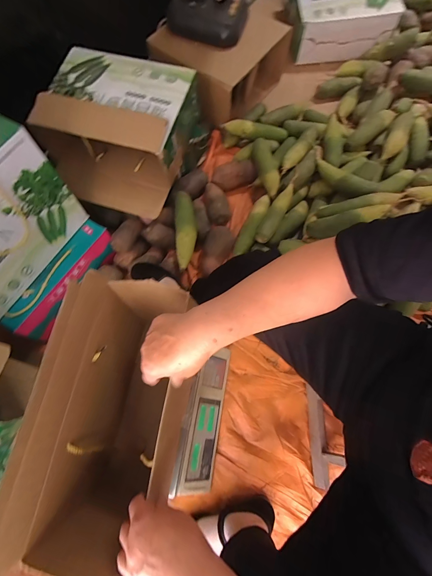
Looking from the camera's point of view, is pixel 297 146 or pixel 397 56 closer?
pixel 297 146

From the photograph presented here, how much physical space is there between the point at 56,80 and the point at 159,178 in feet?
1.15

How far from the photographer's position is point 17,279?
0.63 meters

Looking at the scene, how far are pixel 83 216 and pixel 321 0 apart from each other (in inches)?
46.29

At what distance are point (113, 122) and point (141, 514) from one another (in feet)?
2.46

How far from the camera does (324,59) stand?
3.681ft

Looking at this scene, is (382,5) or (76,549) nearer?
(76,549)

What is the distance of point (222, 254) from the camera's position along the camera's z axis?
31.75 inches

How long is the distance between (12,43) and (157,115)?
0.49 metres

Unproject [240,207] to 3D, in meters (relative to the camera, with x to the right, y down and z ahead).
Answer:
(0.078, -0.258, 0.883)

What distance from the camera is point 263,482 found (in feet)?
2.08

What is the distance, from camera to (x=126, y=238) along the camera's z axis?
74.9 cm

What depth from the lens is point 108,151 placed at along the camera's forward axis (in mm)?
801

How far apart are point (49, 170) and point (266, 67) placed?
93.2 centimetres

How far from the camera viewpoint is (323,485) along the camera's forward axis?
631mm

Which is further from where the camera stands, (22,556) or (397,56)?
(397,56)

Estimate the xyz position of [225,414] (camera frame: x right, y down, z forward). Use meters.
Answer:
(0.024, 0.326, 0.683)

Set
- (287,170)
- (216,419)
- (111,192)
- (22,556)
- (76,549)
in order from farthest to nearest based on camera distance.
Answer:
(287,170)
(111,192)
(216,419)
(76,549)
(22,556)

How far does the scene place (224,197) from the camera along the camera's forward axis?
0.90m

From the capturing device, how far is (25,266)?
62.9cm

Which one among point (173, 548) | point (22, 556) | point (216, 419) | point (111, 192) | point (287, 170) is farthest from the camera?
point (287, 170)

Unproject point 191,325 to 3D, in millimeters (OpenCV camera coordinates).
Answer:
(-26, 40, 278)

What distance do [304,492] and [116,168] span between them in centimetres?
98.6
